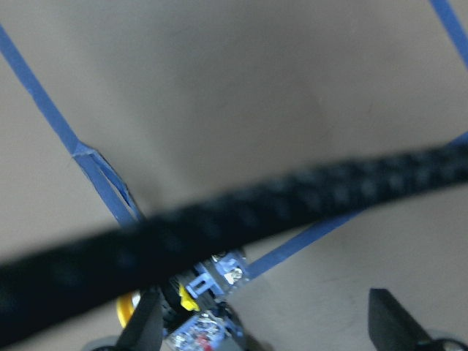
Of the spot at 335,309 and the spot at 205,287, the spot at 205,287 is higher.
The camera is 22.1 centimeters above the table.
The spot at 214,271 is 2.0 centimeters above the table.
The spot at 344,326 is 0.0 centimeters above the table.
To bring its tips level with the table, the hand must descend 6.9 centimeters.
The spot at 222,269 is 1.8 centimeters above the table.
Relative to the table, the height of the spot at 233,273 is 1.8 centimeters.
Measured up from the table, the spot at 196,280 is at 2.1 centimeters.
